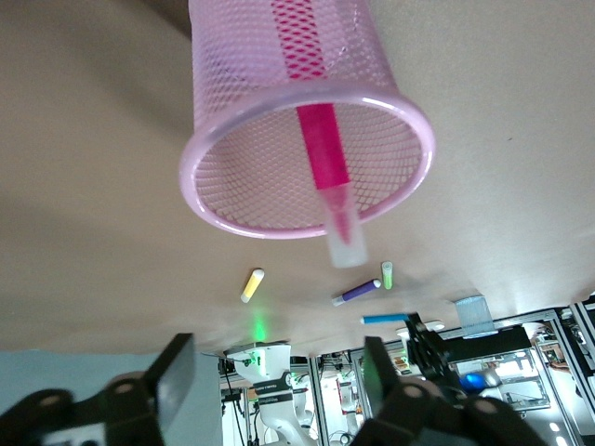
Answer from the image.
What's the lateral misalignment of the pink marker relative to the jaws? I need it in inches. right by 0.4 inches
Estimate how far from the lens the pink marker is. I need it in inches. approximately 4.2 inches
Wrist camera view: which way, up or down, to aim the gripper at the pink marker? up
